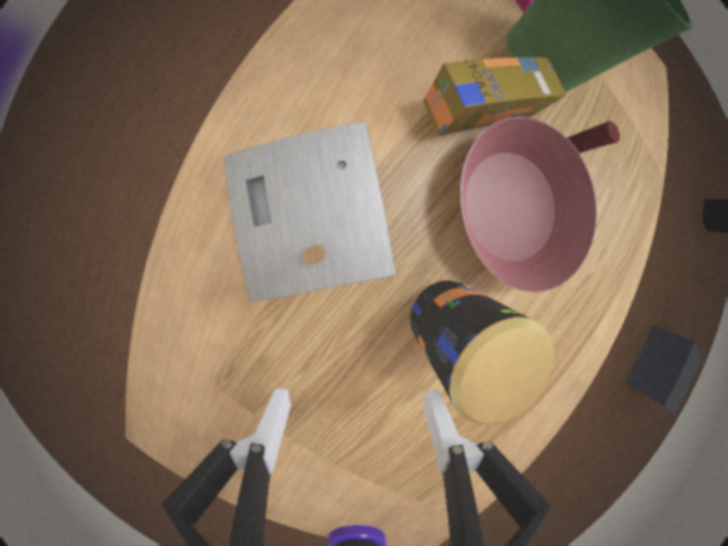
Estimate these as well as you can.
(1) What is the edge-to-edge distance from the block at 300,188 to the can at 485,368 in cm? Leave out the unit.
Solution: 4
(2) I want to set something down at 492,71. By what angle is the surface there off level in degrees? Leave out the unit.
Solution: 0
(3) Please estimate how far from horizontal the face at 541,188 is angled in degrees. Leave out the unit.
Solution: 1
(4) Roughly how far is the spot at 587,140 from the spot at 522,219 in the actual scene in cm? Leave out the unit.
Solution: 10
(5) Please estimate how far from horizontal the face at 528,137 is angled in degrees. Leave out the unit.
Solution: 65
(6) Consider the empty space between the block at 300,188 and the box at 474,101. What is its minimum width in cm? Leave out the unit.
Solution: 7
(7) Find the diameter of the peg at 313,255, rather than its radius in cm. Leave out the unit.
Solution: 1
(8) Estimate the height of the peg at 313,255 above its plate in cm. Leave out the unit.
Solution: 2
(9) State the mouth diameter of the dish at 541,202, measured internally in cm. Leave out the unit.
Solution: 14
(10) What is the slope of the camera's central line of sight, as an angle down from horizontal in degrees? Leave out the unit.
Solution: 82
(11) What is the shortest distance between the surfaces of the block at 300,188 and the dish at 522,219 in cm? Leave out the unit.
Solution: 6
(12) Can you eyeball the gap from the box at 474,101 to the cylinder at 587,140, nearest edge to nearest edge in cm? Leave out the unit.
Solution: 4
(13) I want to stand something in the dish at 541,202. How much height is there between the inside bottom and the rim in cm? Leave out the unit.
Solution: 4
